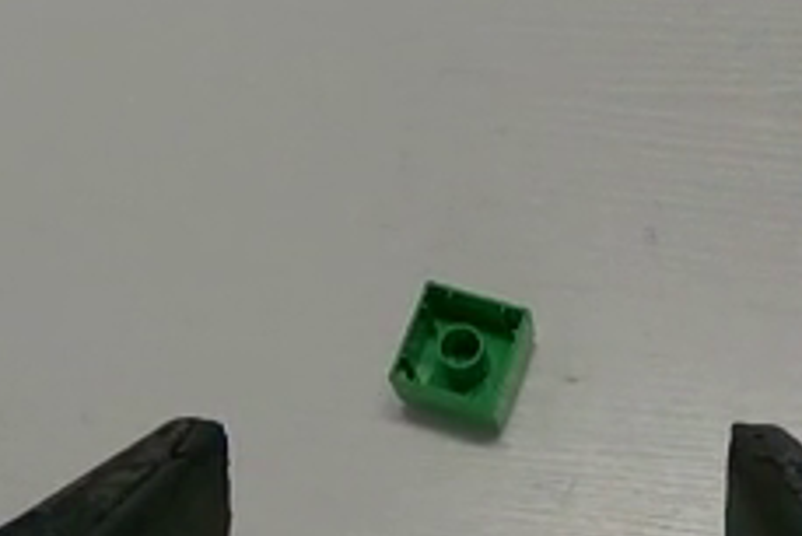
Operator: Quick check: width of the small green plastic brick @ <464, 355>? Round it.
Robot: 0.04 m
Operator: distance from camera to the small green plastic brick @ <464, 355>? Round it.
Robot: 0.40 m
